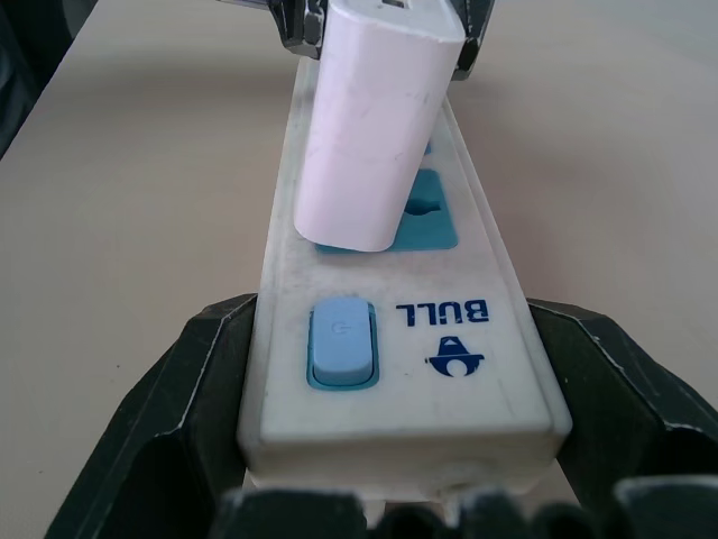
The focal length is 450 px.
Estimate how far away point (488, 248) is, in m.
0.099
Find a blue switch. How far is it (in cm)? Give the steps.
Location: (341, 337)
Edges: (309, 343), (375, 343)
Span in the image = 375 - 309 = 66 px
Actual span ≈ 1.2 cm
Distance from the camera = focal length × actual span / span in the image = 450 × 1.2 / 66 = 8.2 cm
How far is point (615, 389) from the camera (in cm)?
6.4
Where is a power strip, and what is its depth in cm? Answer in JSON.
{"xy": [387, 303], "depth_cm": 8.8}
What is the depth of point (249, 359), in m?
0.081
